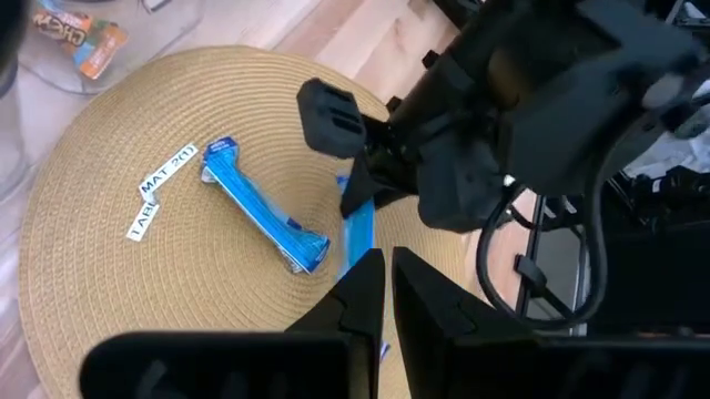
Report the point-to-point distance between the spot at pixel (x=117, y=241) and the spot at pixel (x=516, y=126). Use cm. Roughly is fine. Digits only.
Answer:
25
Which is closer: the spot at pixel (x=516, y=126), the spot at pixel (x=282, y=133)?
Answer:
spot at pixel (x=516, y=126)
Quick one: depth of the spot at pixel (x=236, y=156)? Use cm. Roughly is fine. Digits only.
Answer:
28
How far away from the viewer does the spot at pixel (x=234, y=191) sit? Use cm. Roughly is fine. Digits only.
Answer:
26
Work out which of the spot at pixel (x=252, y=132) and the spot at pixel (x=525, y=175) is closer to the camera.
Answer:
spot at pixel (x=525, y=175)
